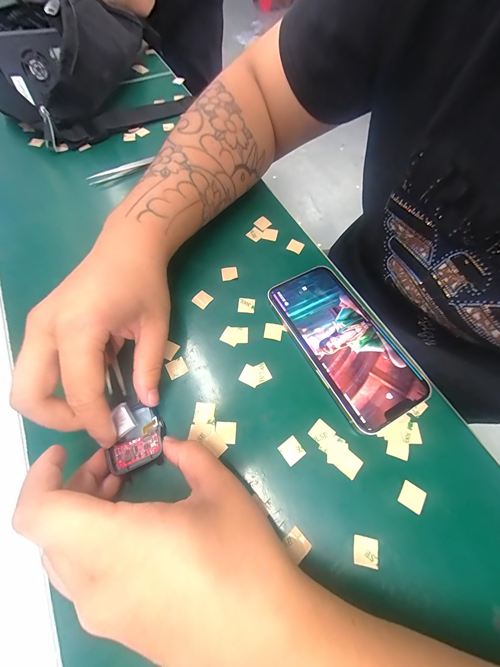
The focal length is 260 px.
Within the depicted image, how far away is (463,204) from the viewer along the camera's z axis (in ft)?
0.55

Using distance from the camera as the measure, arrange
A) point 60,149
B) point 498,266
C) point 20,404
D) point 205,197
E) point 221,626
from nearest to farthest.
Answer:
point 221,626, point 20,404, point 498,266, point 205,197, point 60,149

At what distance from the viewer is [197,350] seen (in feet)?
0.71

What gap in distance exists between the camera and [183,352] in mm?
218

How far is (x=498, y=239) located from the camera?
0.16 m

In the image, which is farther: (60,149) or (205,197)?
(60,149)

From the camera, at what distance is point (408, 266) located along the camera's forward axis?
0.726 ft

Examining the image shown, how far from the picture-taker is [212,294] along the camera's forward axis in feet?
0.79

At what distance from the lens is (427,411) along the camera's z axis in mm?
198

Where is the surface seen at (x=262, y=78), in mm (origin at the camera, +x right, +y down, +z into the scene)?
(13, -250, 251)

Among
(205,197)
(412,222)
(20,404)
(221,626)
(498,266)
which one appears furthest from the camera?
(205,197)

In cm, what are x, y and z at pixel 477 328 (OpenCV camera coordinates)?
(15.6, -0.3, 17.5)

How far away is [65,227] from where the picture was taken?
0.37m

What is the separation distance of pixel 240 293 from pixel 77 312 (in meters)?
0.14

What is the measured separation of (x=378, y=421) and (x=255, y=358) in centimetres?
10.4

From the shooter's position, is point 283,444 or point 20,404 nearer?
point 20,404

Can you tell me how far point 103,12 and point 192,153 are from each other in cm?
37.3

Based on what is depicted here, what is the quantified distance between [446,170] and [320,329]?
0.441 feet

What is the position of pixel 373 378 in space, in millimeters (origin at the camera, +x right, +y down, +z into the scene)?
(98, 35, 202)

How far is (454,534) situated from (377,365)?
0.387ft

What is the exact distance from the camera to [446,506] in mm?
176

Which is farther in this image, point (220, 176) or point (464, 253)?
point (220, 176)

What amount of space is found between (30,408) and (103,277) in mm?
86
